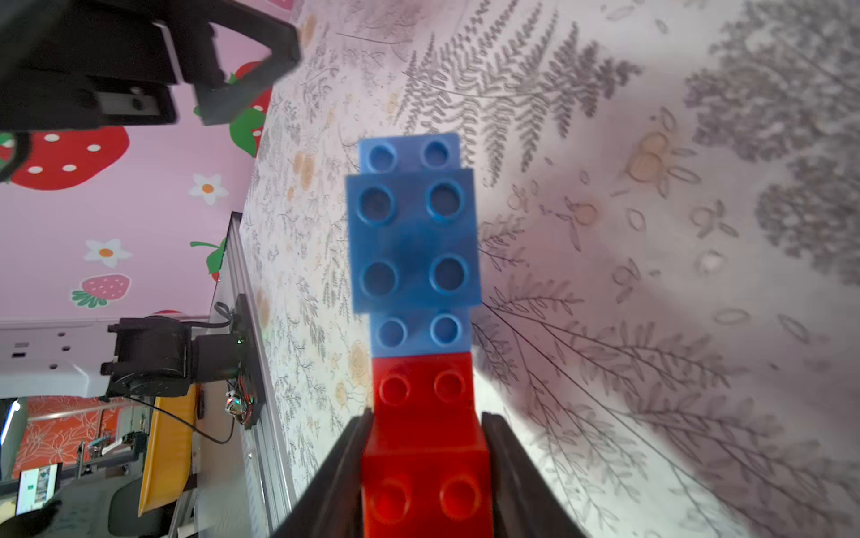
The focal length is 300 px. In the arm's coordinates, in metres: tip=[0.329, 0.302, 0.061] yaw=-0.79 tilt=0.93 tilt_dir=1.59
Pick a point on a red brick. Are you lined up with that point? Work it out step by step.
Red brick: at (426, 465)
Spot straight below the gripper: (525, 399)
Gap right in the picture ≈ 0.013 m (measured in the arm's xy plane; from this camera angle, the point appears left of the landing spot)
Gap up in the picture ≈ 0.004 m
Picture right, in the arm's axes = (cos(yaw), sin(yaw)) = (cos(-0.79), sin(-0.79)) = (0.704, -0.710)
Picture up, in the arm's axes = (-sin(yaw), cos(yaw)) = (0.710, 0.704)
Move = gap right × picture right + gap up × picture up = 0.013 × (0.704, -0.710) + 0.004 × (0.710, 0.704) = (0.012, -0.006) m
Target = tip + move = (0.329, 0.302) + (0.012, -0.006) = (0.341, 0.296) m
Distance to move = √(0.012² + (-0.006)²) = 0.013 m
Lined up (within 0.02 m)? 0.013 < 0.02, so yes
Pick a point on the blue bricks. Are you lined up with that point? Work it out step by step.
Blue bricks: at (415, 238)
Spot straight below the gripper: (525, 399)
Gap right in the picture ≈ 0.008 m (measured in the arm's xy plane; from this camera angle, the point appears left of the landing spot)
Gap up in the picture ≈ 0.055 m
Picture right, in the arm's axes = (cos(yaw), sin(yaw)) = (cos(-0.79), sin(-0.79)) = (0.704, -0.710)
Picture up, in the arm's axes = (-sin(yaw), cos(yaw)) = (0.710, 0.704)
Move = gap right × picture right + gap up × picture up = 0.008 × (0.704, -0.710) + 0.055 × (0.710, 0.704) = (0.045, 0.033) m
Target = tip + move = (0.329, 0.302) + (0.045, 0.033) = (0.374, 0.335) m
Distance to move = √(0.045² + 0.033²) = 0.056 m
Lined up (within 0.02 m)? 0.056 ≥ 0.02, so no
